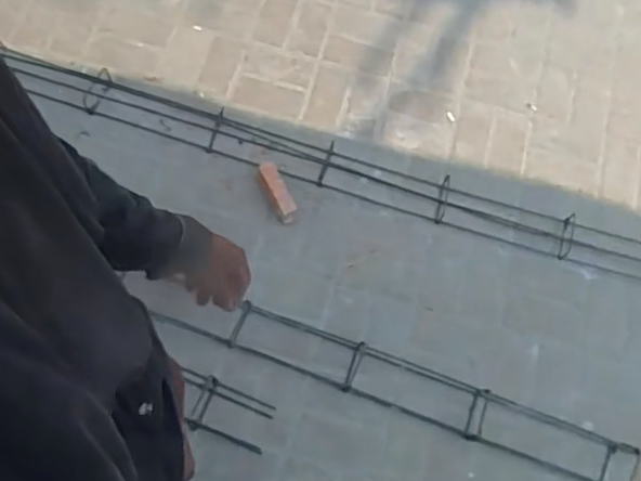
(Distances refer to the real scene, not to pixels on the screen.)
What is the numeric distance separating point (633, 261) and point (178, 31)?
1.35 m

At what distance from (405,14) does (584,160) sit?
2.133ft

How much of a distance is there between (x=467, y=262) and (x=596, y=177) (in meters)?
0.44

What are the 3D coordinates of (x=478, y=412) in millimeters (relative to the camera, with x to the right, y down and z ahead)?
(365, 398, 1519)

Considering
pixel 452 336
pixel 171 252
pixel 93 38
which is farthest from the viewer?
pixel 93 38

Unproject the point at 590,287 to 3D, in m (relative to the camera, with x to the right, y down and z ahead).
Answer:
(0.677, 0.118, 1.640)

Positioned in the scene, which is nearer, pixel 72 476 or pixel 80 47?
pixel 72 476

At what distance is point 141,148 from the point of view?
1.69 meters

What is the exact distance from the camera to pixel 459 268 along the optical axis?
166.7 cm

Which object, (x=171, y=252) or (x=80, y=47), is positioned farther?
(x=80, y=47)

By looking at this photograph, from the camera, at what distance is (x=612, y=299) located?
1635mm

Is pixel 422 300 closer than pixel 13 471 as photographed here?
No

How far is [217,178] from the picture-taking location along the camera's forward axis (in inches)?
66.31

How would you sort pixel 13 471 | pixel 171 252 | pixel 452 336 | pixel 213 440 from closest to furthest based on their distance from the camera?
pixel 13 471 → pixel 171 252 → pixel 213 440 → pixel 452 336

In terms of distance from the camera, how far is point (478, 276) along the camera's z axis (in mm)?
1660

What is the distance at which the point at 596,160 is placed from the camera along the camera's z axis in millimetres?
1758

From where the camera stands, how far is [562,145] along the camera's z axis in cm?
177.8

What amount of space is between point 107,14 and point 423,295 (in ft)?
3.73

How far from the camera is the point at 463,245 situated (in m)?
1.68

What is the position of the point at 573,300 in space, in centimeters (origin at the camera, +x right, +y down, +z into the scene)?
(62.9, 14.9, 162.8)

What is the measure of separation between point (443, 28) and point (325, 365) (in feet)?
3.33

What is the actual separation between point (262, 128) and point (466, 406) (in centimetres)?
86.0

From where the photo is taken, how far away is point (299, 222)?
1.65 metres
